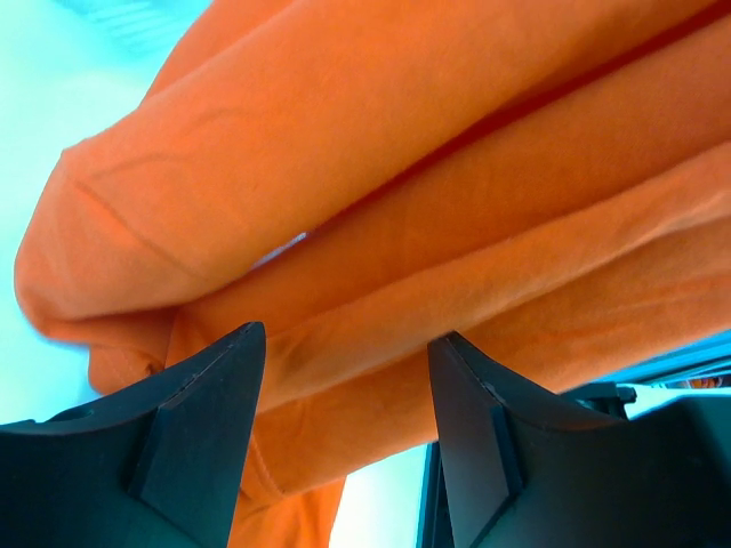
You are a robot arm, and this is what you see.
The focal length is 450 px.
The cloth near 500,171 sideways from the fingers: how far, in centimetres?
About 4 centimetres right, I think.
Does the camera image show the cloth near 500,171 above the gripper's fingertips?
Yes.
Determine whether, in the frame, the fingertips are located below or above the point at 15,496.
In the frame, the fingertips are above the point at 15,496.
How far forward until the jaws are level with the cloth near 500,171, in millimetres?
Roughly 20 millimetres ahead of the tips.
